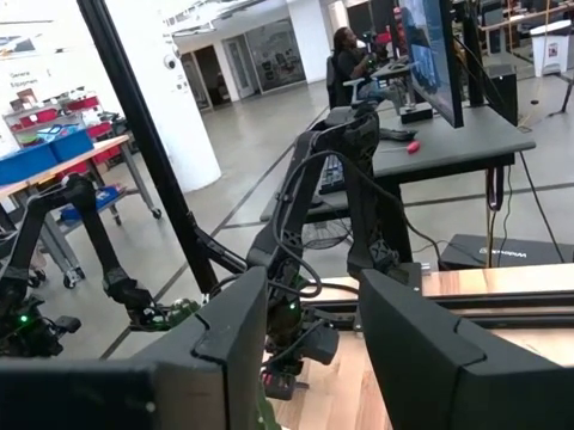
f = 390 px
[request] What's the length of the vector from the surface at (47, 262) to the surface at (452, 223)? Tell me briefly.
[reply] 3.67 m or so.
[request] Determine the distance from the surface at (519, 134) to the surface at (476, 56). Tell me briefly.
[reply] 0.44 m
[request] How far is the surface at (47, 262) from me, looking through this camera? Tell me briefly.
[reply] About 3.72 m from the camera.
[request] What's the range from the camera to the surface at (270, 391)? Tell me briefly.
[reply] Roughly 0.57 m.
